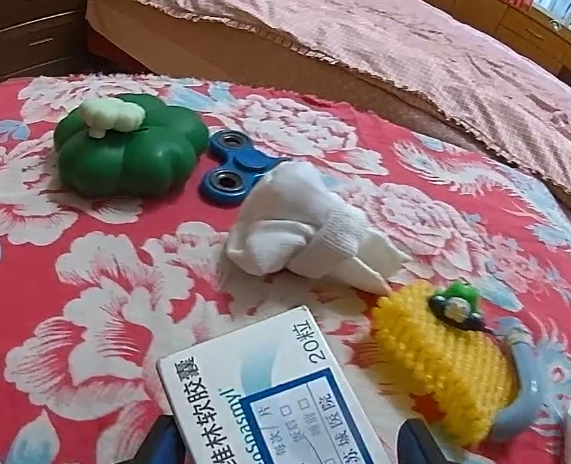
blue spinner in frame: True
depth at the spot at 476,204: 32cm
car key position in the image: Car key not visible
